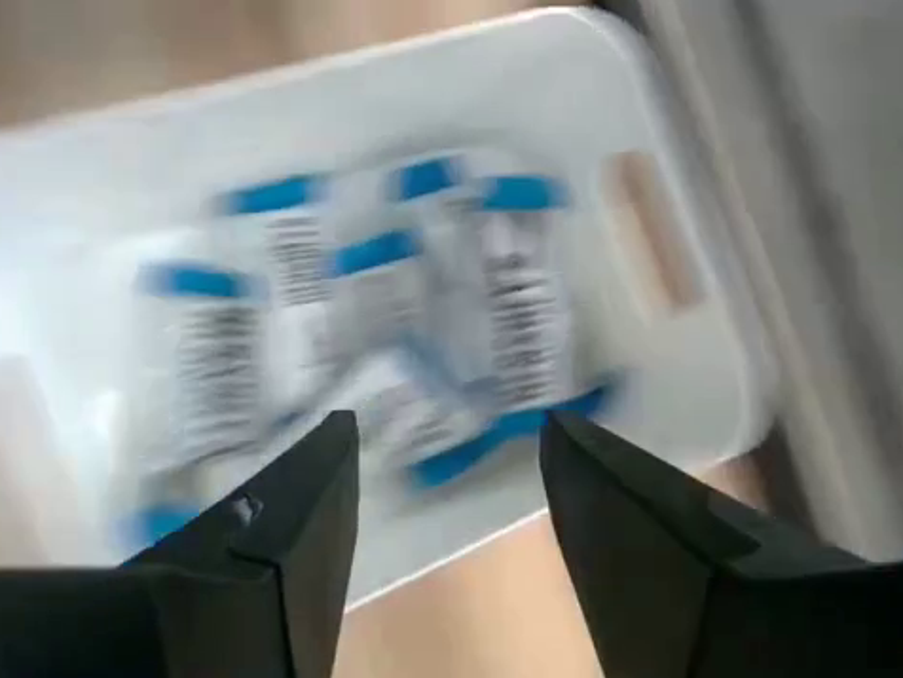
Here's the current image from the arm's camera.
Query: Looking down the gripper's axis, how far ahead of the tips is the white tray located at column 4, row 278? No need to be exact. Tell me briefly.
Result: Looks like 9 centimeters.
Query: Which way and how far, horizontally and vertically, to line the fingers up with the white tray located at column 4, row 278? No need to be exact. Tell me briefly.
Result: About 14 centimeters to the left and 1 centimeter up.
